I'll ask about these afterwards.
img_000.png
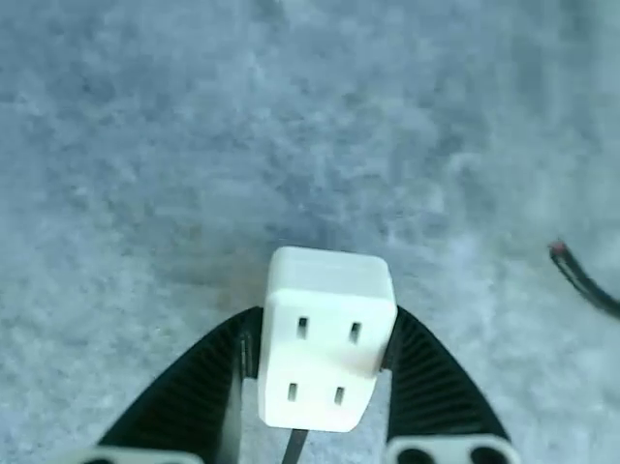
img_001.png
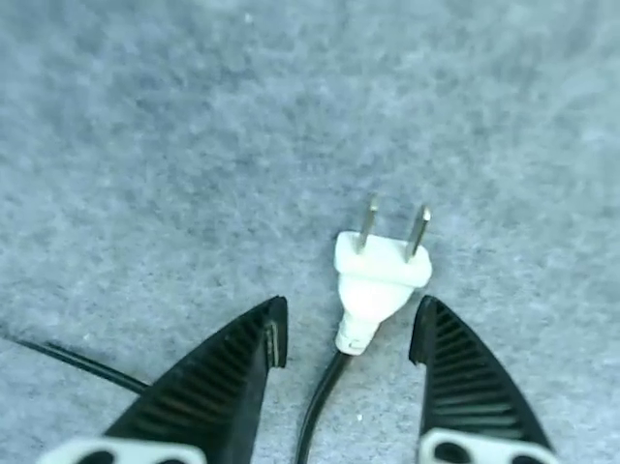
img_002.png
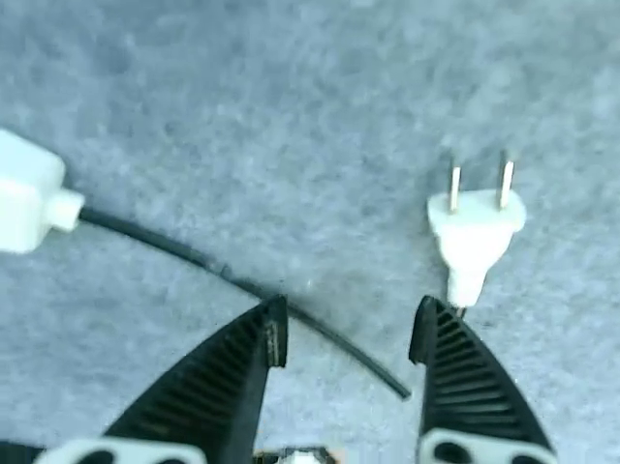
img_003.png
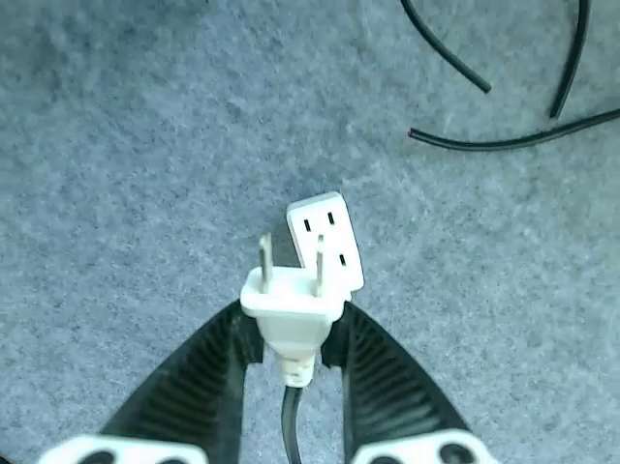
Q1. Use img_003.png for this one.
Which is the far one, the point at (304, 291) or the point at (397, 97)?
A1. That would be the point at (397, 97).

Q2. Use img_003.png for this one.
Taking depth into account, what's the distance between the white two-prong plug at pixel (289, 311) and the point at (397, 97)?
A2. I'd say 15.2 centimetres.

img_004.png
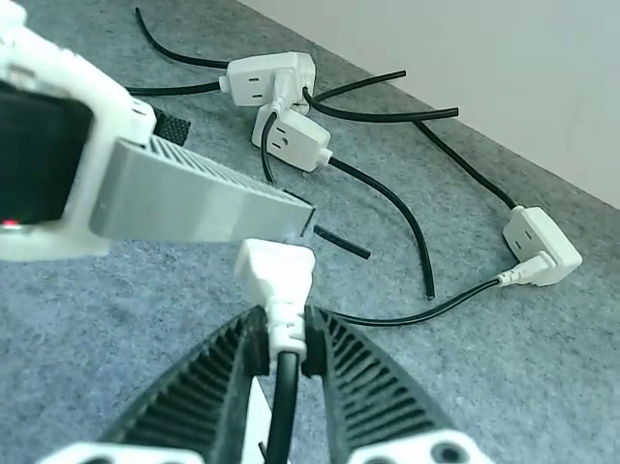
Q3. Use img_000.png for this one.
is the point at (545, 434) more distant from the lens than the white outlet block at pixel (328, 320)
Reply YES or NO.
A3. YES.

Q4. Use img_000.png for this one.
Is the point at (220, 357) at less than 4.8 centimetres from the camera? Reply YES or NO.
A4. NO.

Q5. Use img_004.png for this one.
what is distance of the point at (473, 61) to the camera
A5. Close to 38.6 centimetres.

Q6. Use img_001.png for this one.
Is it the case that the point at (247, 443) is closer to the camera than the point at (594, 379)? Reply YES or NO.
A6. YES.

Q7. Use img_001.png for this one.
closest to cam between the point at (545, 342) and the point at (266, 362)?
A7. That would be the point at (266, 362).

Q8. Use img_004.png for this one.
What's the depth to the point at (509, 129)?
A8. 40.3 centimetres from the camera.

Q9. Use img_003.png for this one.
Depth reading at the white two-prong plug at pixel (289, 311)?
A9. Looks like 10.8 centimetres.

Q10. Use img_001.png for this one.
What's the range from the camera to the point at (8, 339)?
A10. Roughly 15.1 centimetres from the viewpoint.

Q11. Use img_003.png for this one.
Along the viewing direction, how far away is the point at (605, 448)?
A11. About 26.7 centimetres.

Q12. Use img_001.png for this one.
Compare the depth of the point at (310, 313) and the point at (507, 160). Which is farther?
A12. It would be the point at (310, 313).

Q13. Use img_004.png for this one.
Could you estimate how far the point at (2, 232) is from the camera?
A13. 8.5 centimetres from the camera.

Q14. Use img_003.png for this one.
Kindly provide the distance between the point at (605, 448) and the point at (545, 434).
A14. approx 4.4 centimetres

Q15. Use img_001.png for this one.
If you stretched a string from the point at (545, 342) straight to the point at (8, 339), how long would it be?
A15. About 17.7 centimetres.

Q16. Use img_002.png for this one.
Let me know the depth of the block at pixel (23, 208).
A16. About 11.6 centimetres from the camera.

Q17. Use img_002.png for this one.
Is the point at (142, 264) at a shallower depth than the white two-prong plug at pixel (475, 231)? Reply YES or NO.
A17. NO.

